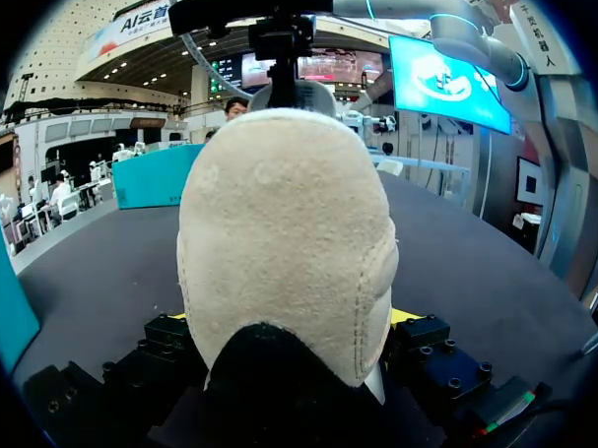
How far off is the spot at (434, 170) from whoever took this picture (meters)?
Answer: 3.05 m
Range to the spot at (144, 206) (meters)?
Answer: 0.44 m
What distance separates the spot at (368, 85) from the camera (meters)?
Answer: 4.48 m
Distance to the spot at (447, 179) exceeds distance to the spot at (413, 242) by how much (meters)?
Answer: 2.29 m
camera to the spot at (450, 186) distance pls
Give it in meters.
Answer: 2.41 m
